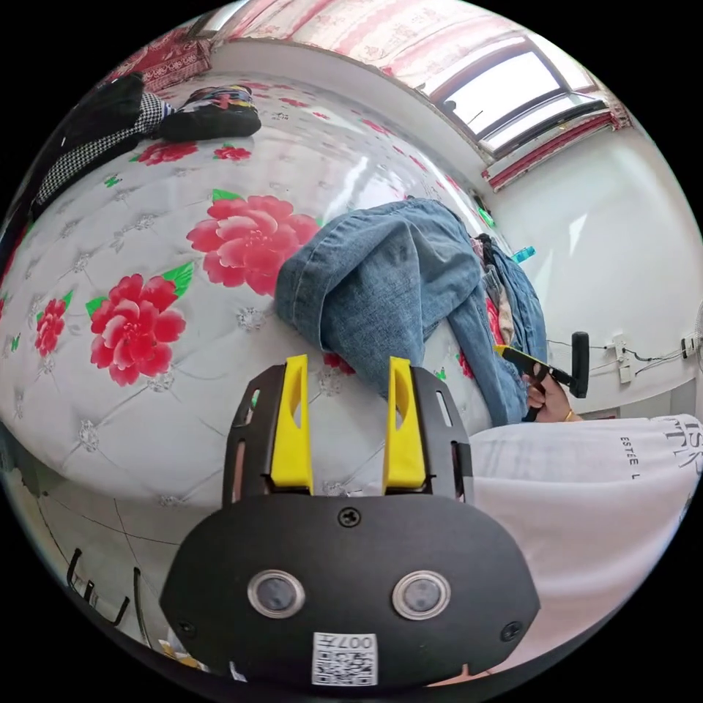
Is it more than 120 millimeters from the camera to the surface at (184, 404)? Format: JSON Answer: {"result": true}
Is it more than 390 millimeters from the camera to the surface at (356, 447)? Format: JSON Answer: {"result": false}
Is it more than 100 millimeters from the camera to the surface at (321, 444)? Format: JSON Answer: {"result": true}
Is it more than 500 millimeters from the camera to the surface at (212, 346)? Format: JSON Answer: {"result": false}
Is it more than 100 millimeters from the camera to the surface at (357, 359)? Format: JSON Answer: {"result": true}
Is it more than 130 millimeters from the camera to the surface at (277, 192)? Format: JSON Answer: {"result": true}
